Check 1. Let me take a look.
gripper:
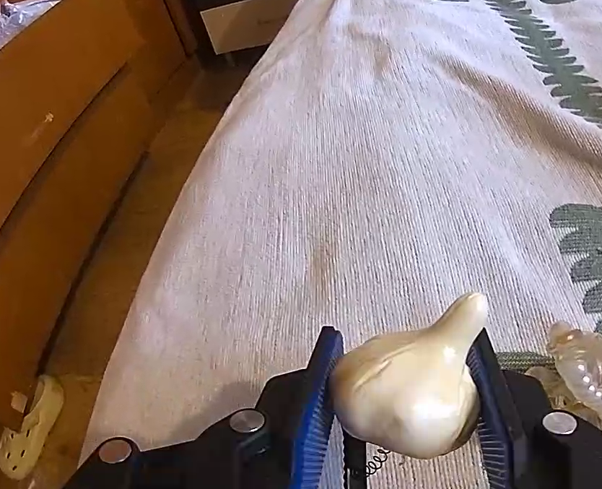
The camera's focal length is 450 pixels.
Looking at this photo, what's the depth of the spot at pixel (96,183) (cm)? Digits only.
89.6

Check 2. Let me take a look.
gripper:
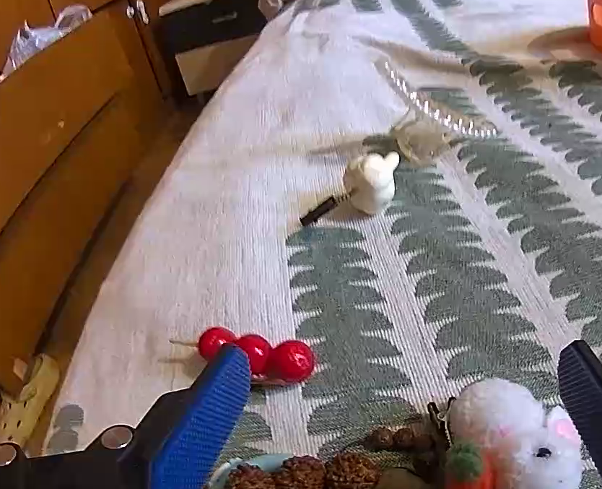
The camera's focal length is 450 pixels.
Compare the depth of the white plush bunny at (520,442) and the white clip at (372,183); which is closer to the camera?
white plush bunny

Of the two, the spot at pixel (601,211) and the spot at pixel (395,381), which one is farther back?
spot at pixel (601,211)

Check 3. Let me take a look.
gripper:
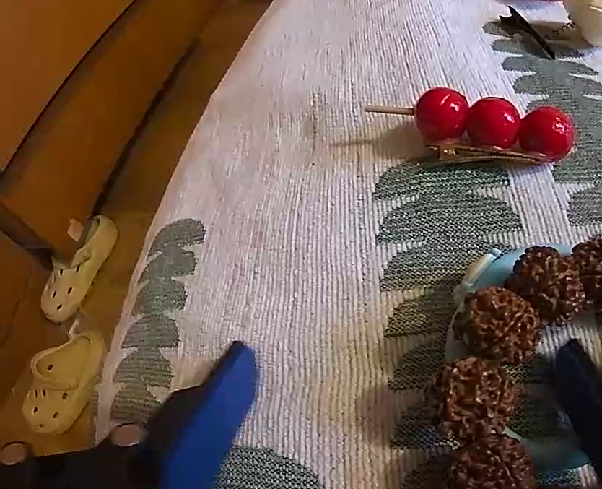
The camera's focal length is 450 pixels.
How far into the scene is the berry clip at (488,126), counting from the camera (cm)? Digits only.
12.9

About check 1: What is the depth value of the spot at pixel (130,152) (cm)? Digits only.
100.9

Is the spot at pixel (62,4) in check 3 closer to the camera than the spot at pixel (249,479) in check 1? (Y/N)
N

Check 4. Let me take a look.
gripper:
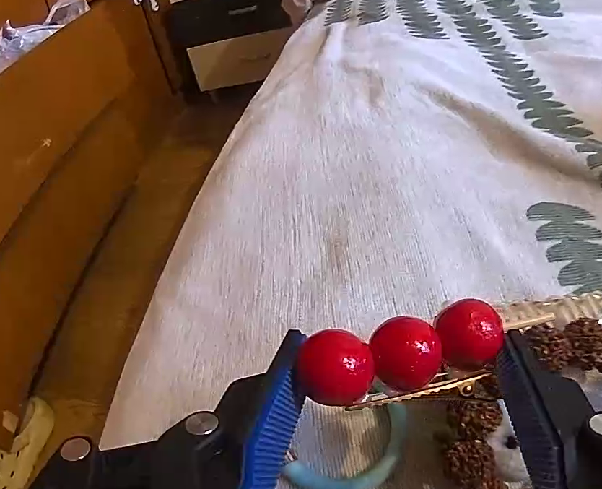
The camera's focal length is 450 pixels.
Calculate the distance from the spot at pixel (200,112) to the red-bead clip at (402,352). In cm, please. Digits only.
154.2

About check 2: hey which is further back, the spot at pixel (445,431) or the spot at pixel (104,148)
spot at pixel (104,148)

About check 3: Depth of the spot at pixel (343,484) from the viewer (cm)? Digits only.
9.9

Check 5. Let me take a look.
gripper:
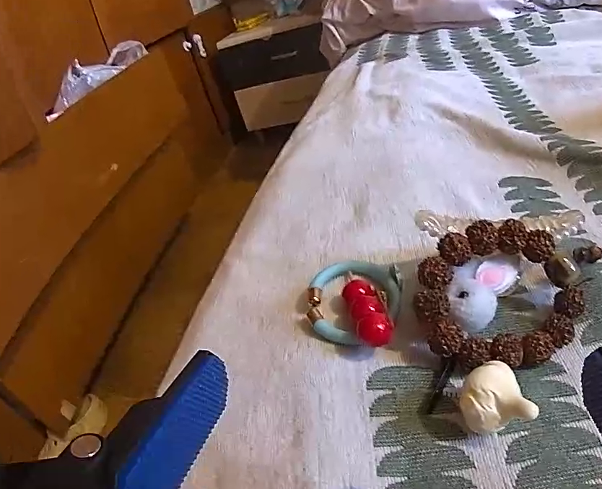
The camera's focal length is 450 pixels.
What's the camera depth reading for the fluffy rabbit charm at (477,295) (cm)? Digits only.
22.2

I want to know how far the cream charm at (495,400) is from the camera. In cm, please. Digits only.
17.4

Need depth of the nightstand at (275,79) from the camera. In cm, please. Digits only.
149.4

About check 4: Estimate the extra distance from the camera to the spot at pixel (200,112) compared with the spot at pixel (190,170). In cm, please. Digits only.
27.3

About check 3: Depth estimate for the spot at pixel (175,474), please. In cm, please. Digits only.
7.4

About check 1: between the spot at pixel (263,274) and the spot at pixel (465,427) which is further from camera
spot at pixel (263,274)

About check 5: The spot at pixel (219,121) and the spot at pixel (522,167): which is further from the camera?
spot at pixel (219,121)

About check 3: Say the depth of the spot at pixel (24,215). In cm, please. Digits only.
65.1

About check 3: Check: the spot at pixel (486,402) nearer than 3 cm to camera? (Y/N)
N

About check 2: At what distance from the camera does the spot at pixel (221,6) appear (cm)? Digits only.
136.3

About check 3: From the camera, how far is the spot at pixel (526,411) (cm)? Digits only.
9.6

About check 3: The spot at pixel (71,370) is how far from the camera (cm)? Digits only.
68.7

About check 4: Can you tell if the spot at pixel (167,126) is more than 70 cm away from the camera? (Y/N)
Y

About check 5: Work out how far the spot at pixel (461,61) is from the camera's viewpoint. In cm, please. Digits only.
59.7

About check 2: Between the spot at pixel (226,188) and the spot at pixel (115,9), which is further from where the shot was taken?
spot at pixel (115,9)

